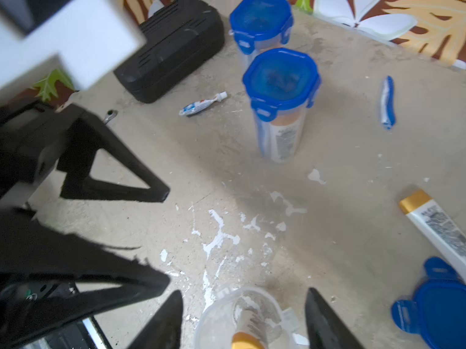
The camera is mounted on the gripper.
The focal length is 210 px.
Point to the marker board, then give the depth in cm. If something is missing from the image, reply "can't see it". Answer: can't see it
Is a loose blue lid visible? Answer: yes
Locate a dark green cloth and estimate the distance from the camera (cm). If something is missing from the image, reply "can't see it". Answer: can't see it
